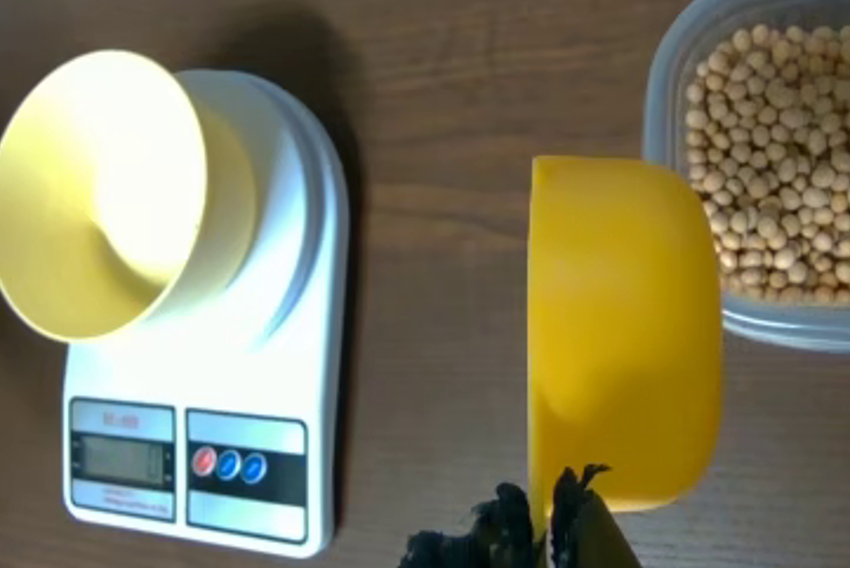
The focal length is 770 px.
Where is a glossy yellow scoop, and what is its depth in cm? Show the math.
Location: (625, 284)
Edge pixels: (528, 345), (719, 345)
Size in the image = 719 − 528 = 191 px
Real size ≈ 2.8 cm
Distance from the camera = focal length × real size ÷ size in the image = 770 × 2.8 ÷ 191 = 11.3 cm
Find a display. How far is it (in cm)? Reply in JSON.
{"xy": [121, 460], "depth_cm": 36.8}
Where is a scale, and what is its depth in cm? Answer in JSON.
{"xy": [201, 397], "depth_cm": 35.2}
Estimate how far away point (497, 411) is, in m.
0.327
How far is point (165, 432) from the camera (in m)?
0.359
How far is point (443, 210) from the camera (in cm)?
34.5
